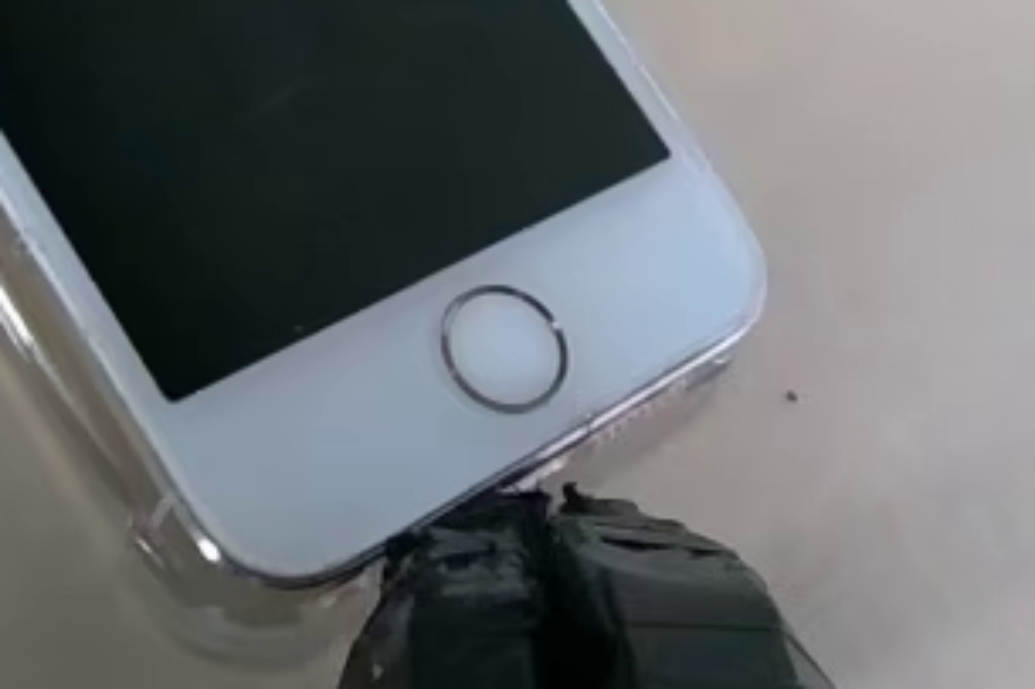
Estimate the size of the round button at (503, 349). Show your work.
Actual size ≈ 1.0 cm
Edges: (466, 292), (541, 405)
Size in pixels = √((541 - 466)² + (405 - 292)²) = 136 px
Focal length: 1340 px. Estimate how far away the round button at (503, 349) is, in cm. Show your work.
Depth = focal length · actual size / size in pixels = 1340 · 1.0 / 136 = 9.9 cm
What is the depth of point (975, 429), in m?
0.14
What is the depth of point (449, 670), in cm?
7.2
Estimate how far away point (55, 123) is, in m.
0.10
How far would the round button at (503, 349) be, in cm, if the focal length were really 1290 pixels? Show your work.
Depth = focal length · actual size / size in pixels = 1290 · 1.0 / 136 = 9.5 cm
